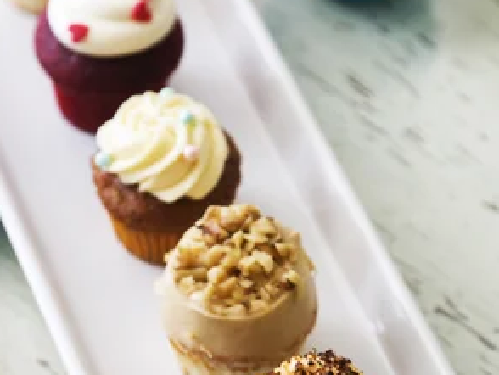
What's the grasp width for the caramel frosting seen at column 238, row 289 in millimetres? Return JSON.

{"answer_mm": 53}

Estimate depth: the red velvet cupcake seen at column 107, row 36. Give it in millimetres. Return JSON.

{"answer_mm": 776}

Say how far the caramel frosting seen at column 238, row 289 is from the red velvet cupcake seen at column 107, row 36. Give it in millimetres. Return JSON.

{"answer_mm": 128}

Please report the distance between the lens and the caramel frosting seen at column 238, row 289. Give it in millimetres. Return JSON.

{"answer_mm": 694}

